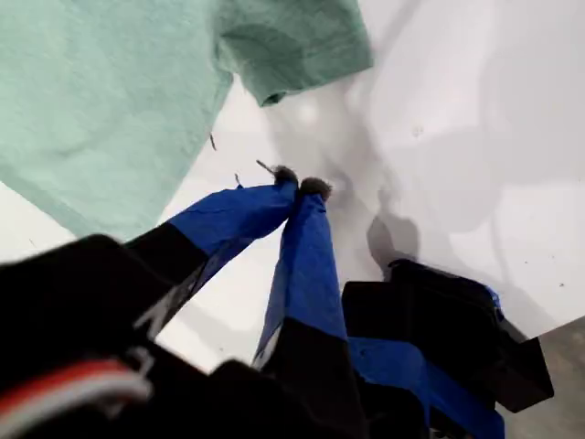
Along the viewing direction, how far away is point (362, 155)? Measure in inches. 10.5
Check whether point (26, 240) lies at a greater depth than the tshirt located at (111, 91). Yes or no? Yes.
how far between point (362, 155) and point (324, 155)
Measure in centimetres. 2.4
